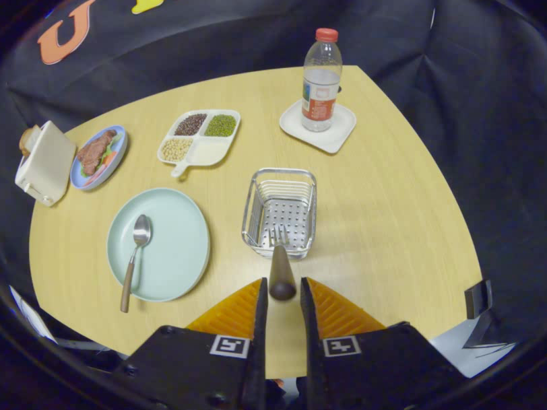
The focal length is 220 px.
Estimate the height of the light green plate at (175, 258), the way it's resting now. As it sits, the light green plate at (175, 258) is 2.7 cm tall.
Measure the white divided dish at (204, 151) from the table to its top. The white divided dish at (204, 151) stands 2.8 cm high.
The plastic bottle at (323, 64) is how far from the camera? The range from the camera to the plastic bottle at (323, 64) is 26.9 cm.
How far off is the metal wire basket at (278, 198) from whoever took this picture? The distance from the camera to the metal wire basket at (278, 198) is 32.4 cm.
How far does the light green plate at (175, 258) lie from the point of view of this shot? Measured from the camera, the light green plate at (175, 258) is 28.0 cm away.
